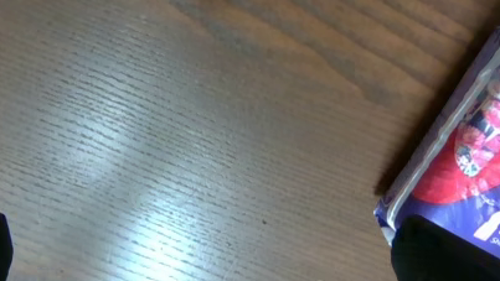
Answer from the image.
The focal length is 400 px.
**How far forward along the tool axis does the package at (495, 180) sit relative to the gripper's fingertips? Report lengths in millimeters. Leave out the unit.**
72

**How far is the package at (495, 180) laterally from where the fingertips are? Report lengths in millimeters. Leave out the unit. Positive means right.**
+132

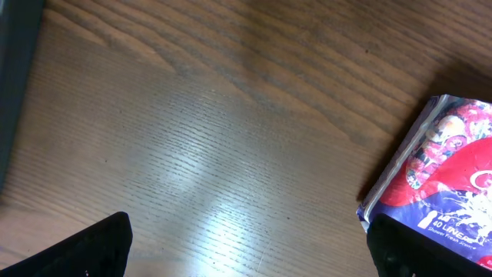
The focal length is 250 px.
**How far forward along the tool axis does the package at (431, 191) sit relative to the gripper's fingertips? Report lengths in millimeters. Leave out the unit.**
72

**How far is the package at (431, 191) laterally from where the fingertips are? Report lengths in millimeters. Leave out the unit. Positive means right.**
+132

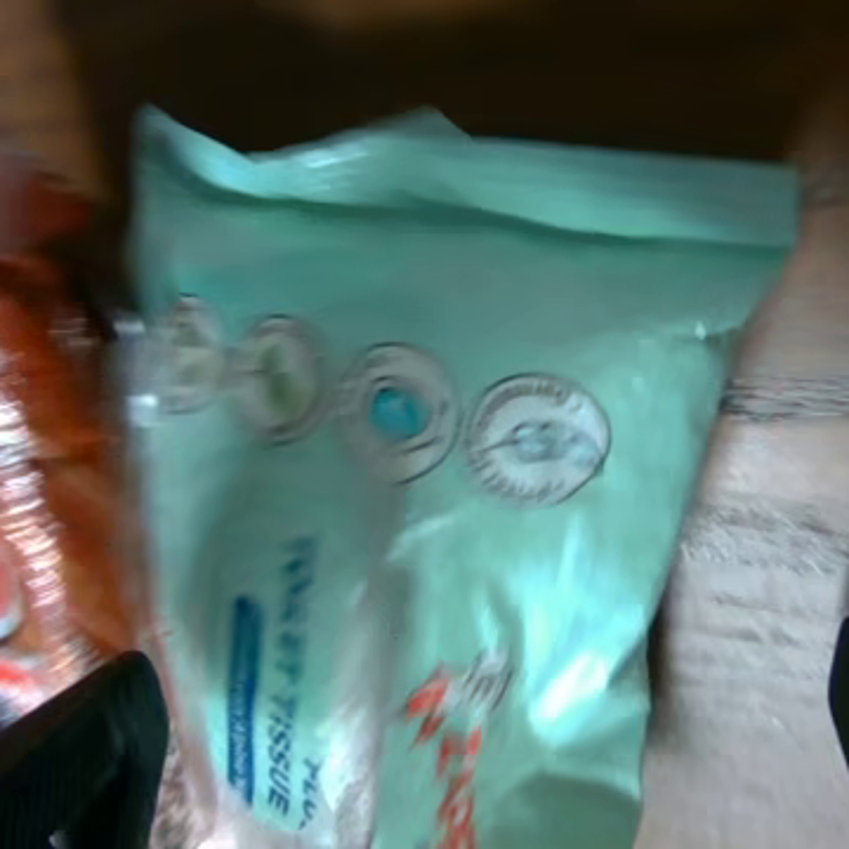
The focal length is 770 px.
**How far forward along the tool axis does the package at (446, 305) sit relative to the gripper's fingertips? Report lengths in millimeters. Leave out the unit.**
10

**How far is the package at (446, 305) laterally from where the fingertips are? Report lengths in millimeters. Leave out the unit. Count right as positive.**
-3

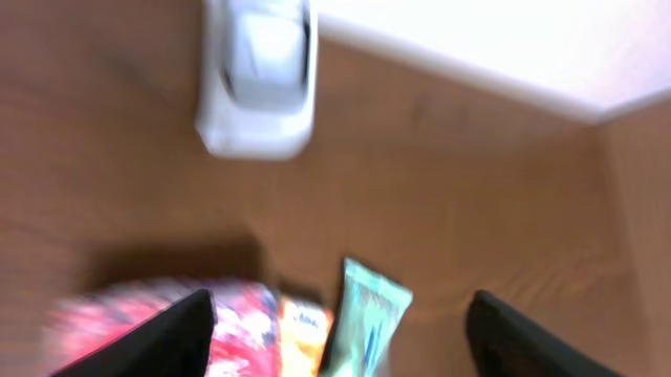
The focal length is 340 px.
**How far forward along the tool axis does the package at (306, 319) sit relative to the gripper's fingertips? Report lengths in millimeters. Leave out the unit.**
147

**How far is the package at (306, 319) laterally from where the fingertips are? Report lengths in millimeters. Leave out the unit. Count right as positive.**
-26

